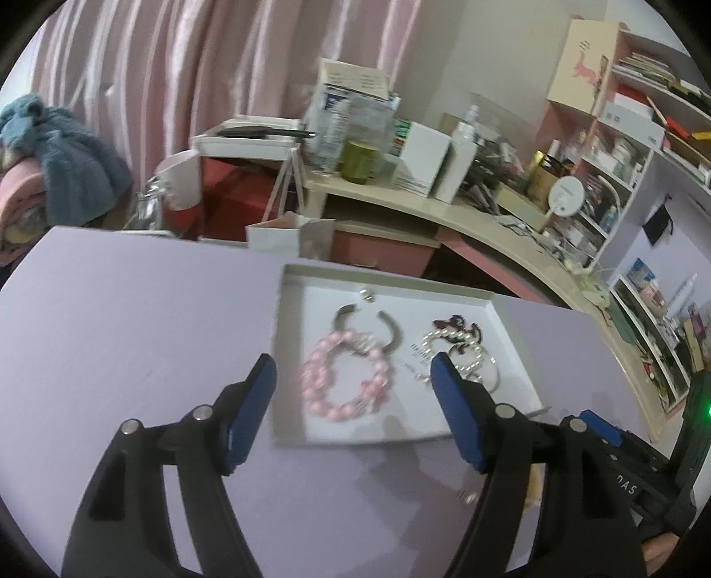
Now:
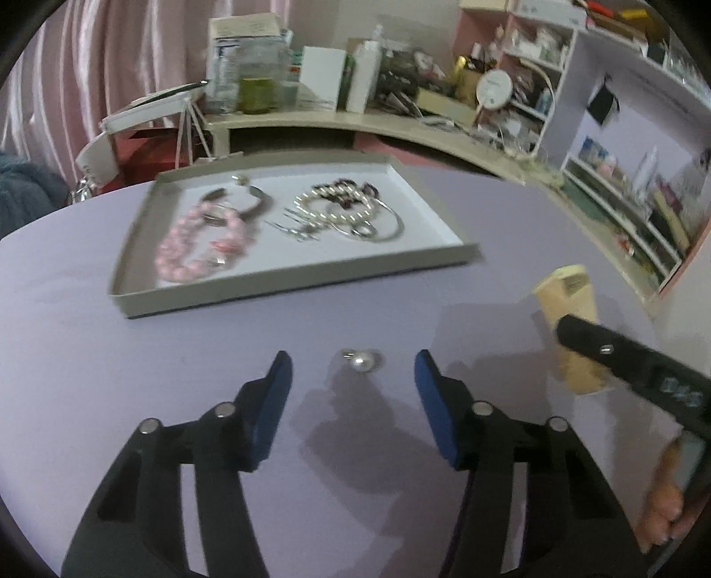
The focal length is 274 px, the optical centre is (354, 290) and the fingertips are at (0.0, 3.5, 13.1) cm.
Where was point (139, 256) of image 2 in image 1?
[280, 375]
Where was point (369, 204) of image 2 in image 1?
[478, 353]
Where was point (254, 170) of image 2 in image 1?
[379, 287]
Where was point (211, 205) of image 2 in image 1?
[353, 333]
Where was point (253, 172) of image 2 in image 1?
[378, 288]
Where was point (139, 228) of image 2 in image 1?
[277, 340]
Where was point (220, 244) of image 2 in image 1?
[370, 387]
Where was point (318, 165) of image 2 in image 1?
[435, 294]
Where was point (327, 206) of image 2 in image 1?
[445, 348]
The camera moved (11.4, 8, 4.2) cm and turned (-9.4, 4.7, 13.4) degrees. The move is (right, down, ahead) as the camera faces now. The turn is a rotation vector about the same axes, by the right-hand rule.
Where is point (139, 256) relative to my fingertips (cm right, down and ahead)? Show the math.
In image 1: (280, 375)
Lens distortion: too large to triangulate
Depth ≈ 17.2 cm
Right of the camera ≈ -17.7 cm
Down from the camera ≈ -2.8 cm
From the fingertips = (right, down, depth) - fingertips = (-17.7, -2.8, 17.2) - (0.0, 3.5, 13.1) = (-17.7, -6.3, 4.1) cm
Between the fingers? no
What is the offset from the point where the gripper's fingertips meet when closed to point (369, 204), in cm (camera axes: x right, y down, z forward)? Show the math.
In image 1: (478, 353)
Lens distortion: too large to triangulate
Depth ≈ 26.7 cm
Right of the camera ≈ 1.5 cm
Down from the camera ≈ -8.7 cm
From the fingertips = (right, down, depth) - fingertips = (1.5, -8.7, 26.7) - (0.0, 3.5, 13.1) = (1.5, -12.2, 13.6) cm
Between the fingers? no
